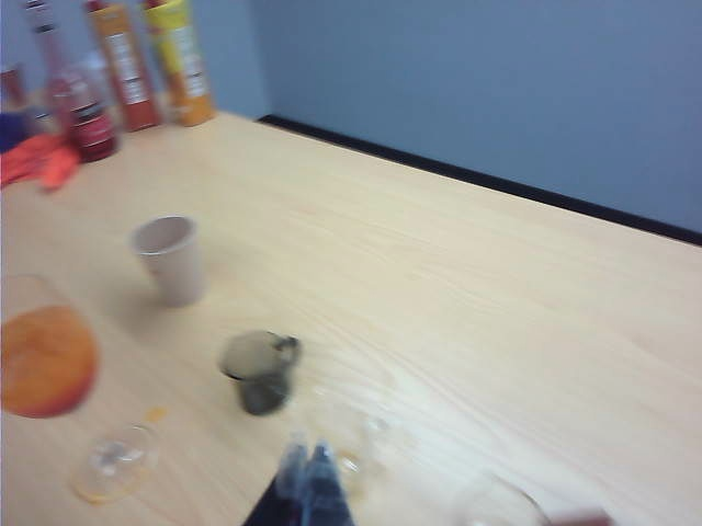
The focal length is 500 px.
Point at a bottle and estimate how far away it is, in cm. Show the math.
Position in the image: (79, 109)
Edge pixels: (46, 88), (82, 71)
Size in the image = sqrt((82 - 46)**2 + (88 - 71)**2) = 40 px
Physical size ~ 6.8 cm
Distance = focal length * physical size / size in the image = 500 * 6.8 / 40 = 85.0 cm
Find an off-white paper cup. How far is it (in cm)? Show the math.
Position in the image: (165, 241)
Edge pixels: (161, 217), (174, 306)
Size in the image = sqrt((174 - 161)**2 + (306 - 217)**2) = 90 px
Physical size ~ 10.7 cm
Distance = focal length * physical size / size in the image = 500 * 10.7 / 90 = 59.4 cm
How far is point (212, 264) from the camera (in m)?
0.67
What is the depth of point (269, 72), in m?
2.65
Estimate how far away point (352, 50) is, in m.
2.19
